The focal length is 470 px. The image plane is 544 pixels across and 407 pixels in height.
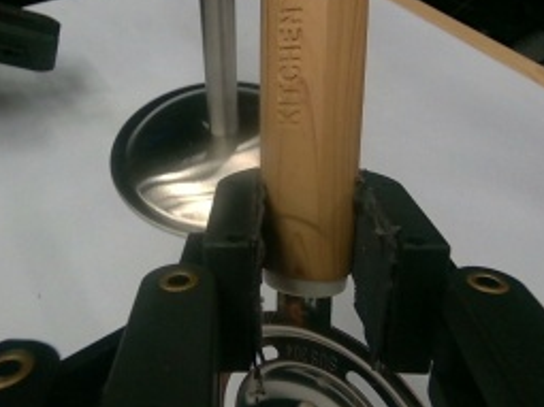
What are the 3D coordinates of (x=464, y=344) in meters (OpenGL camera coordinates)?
(0.027, -0.019, -0.065)

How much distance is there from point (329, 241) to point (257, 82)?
28.1cm

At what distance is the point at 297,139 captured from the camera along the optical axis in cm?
9.3

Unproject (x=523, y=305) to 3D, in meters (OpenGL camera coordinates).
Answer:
(0.036, -0.015, -0.068)

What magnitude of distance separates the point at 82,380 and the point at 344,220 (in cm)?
5.7

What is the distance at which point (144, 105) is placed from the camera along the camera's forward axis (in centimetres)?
33.4

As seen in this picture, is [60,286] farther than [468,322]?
Yes

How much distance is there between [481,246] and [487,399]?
22.9cm

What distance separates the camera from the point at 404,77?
36.9cm

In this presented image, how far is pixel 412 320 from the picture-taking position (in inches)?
3.08

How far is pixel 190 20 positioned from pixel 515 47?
155.0 cm

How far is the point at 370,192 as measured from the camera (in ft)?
0.309

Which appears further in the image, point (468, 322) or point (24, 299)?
point (24, 299)

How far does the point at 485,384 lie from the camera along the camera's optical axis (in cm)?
5.8

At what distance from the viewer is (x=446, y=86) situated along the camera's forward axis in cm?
36.4

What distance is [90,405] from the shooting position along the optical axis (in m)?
0.065

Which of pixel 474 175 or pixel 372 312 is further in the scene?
pixel 474 175
